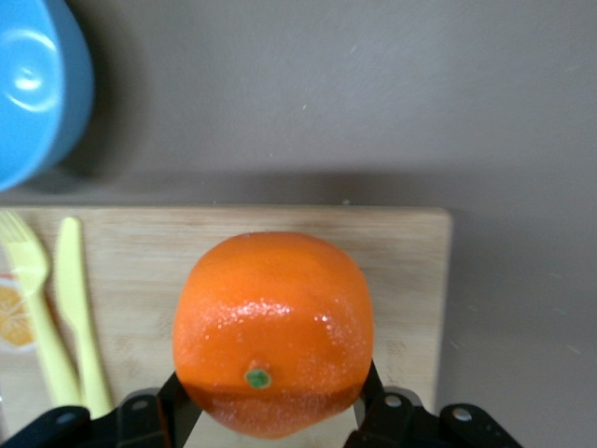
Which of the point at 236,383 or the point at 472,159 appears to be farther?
the point at 472,159

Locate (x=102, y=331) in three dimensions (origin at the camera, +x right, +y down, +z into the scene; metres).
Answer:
(-0.140, 0.073, 0.251)

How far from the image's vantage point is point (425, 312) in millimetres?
220

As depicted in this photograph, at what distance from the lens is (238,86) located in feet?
0.70

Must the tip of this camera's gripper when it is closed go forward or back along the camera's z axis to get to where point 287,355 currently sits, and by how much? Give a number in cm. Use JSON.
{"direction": "back", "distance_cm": 4.4}

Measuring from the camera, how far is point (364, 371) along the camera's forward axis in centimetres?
12.7

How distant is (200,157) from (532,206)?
0.20 meters

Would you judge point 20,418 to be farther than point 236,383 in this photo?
Yes

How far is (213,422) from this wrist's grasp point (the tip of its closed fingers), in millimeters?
136

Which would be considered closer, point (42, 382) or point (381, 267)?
point (381, 267)

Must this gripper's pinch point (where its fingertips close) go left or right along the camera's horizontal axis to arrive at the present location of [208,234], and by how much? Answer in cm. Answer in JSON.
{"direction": "left", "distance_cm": 4.7}

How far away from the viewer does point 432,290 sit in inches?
8.51

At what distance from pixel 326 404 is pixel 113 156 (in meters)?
0.20

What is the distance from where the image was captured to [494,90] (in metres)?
0.20

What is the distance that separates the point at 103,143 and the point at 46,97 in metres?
0.04

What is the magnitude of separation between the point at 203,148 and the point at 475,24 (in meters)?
0.17

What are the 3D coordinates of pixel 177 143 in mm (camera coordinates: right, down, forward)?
(-77, -53, 225)

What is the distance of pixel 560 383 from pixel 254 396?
224mm

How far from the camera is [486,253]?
0.726 feet

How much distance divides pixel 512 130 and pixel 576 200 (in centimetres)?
5.7

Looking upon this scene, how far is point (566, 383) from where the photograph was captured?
23.7 cm

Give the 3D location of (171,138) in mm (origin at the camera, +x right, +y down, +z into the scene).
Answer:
(-81, -56, 225)

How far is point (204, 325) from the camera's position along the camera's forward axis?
120 millimetres

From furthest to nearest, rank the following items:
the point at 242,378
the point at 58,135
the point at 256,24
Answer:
the point at 256,24, the point at 58,135, the point at 242,378

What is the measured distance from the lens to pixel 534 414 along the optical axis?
0.24 meters

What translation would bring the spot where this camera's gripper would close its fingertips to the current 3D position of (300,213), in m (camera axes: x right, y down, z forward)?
(0.010, -0.071, 0.050)

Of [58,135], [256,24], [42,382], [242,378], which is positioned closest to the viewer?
[242,378]
